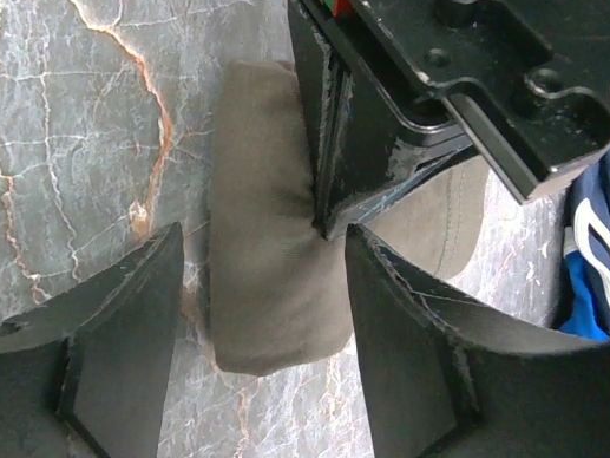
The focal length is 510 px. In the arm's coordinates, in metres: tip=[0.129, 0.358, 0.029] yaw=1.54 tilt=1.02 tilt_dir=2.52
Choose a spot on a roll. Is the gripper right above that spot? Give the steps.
Roll: at (274, 246)
Going straight down, the gripper lands at: (241, 228)
Offset right in the image ≈ 0.009 m
Offset up in the image ≈ -0.006 m
Image right, in the arm's axes = (cos(yaw), sin(yaw)) = (cos(1.54), sin(1.54)) = (0.031, 1.000)
Image up, in the arm's axes = (-sin(yaw), cos(yaw)) = (-1.000, 0.031)
Move = offset right × image right + offset up × image up = 0.009 × (0.031, 1.000) + (-0.006) × (-1.000, 0.031) = (0.006, 0.009) m
Target = tip + move = (0.129, 0.358) + (0.006, 0.009) = (0.135, 0.367) m
Distance to move = √(0.006² + 0.009²) = 0.011 m
Lined up (within 0.02 m)? 0.011 < 0.02, so yes
